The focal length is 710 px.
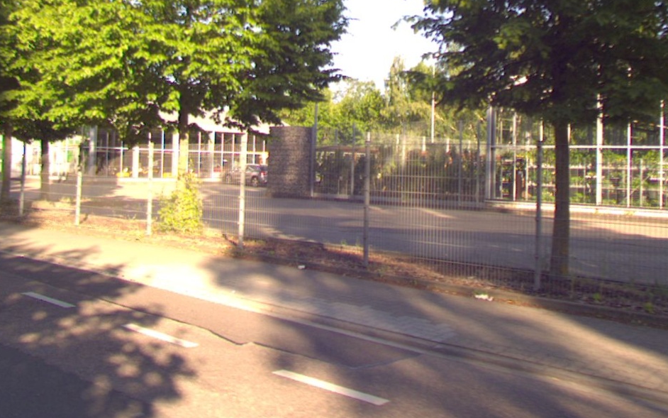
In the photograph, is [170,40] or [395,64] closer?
[395,64]

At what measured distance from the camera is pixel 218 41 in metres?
11.1

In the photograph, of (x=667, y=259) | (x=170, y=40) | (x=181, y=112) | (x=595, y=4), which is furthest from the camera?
(x=181, y=112)

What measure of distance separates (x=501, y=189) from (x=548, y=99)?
56.8ft

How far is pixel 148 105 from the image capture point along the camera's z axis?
13.9 m

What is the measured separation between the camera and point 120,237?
11590 mm

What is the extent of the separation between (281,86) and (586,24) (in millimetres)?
5271

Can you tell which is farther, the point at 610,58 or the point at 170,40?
the point at 170,40

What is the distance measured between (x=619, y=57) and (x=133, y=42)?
23.3 feet

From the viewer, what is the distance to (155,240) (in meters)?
11.4

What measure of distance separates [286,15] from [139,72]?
9.42ft

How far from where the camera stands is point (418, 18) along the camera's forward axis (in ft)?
27.7

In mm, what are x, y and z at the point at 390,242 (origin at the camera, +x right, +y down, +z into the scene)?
(979, 549, 12417)

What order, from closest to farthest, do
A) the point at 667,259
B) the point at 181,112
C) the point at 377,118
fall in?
the point at 667,259 → the point at 181,112 → the point at 377,118

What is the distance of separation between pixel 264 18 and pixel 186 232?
3.65m

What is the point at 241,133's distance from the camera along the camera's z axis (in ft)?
36.1

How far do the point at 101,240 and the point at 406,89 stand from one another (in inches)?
2326

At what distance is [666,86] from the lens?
22.8ft

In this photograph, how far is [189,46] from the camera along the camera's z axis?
1191 centimetres

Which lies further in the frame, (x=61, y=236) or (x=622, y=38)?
(x=61, y=236)

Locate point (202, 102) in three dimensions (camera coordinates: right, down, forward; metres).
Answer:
(-2.81, -2.20, 14.91)

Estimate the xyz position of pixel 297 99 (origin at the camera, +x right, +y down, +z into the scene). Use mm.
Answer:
(-626, -1822, 11934)

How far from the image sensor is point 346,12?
1285 cm
